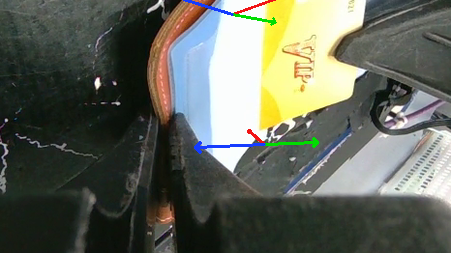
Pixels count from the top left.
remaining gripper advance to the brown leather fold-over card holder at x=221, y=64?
12 millimetres
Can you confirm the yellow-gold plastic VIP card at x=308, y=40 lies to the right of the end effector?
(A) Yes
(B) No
(A)
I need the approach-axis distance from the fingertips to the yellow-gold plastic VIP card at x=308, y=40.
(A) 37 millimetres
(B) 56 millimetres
(A)
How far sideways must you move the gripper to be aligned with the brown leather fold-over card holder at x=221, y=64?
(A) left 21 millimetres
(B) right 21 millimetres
(B)
